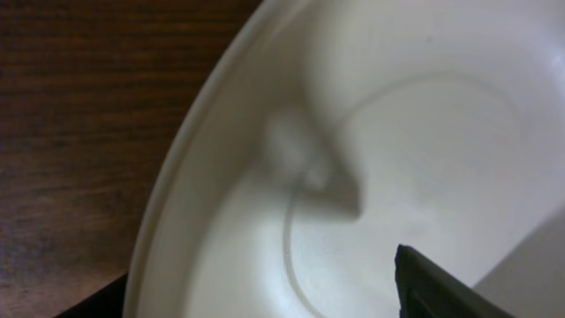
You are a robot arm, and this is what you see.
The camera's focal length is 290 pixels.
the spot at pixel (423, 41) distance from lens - 9.3 centimeters
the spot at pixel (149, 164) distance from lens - 8.7 centimeters
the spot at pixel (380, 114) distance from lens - 9.9 centimeters
